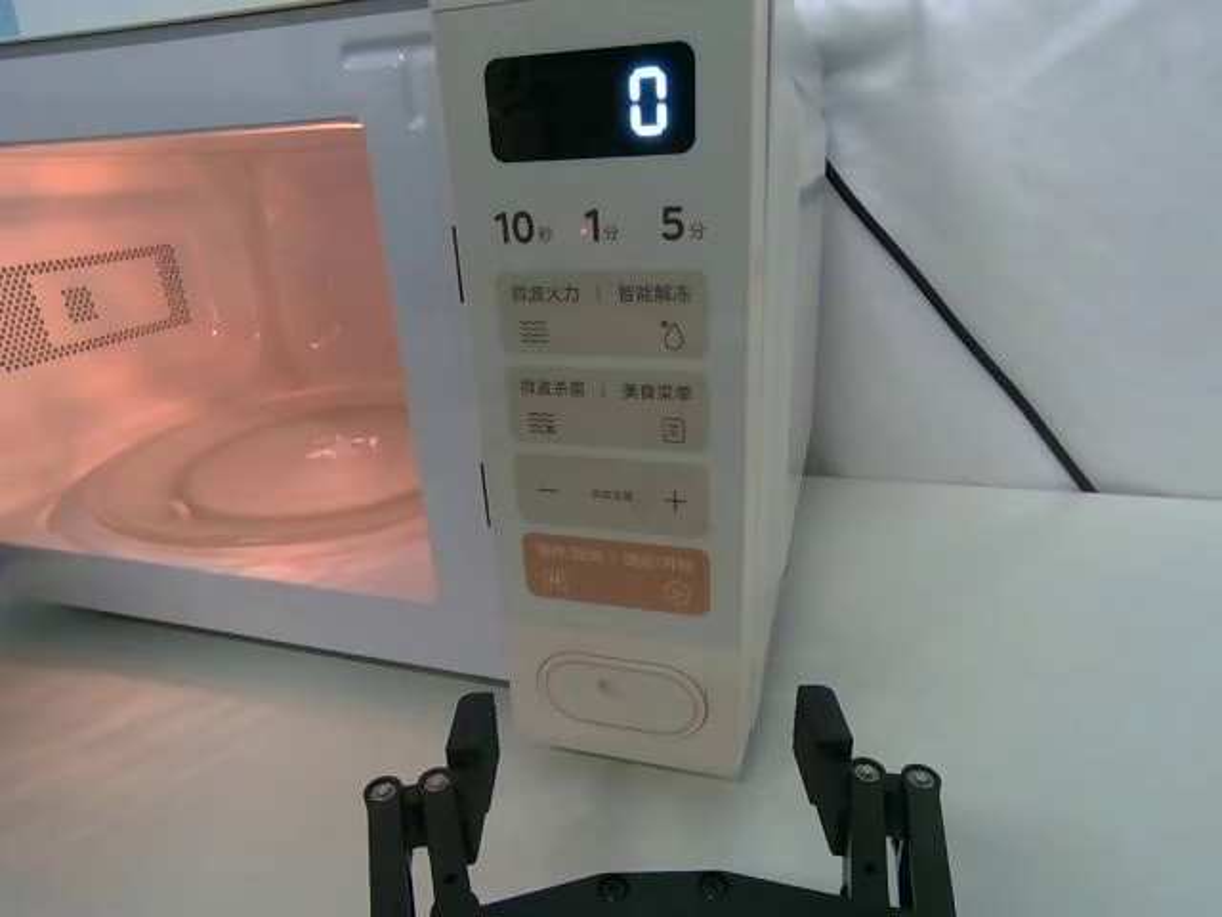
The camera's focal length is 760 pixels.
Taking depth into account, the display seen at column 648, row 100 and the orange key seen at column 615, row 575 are 5 inches apart.
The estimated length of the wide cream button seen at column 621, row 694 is 2 inches.
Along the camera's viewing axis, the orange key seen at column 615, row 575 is 9 inches out.
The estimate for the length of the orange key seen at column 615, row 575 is 2 inches.
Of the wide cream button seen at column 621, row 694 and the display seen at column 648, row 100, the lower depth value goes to the display.
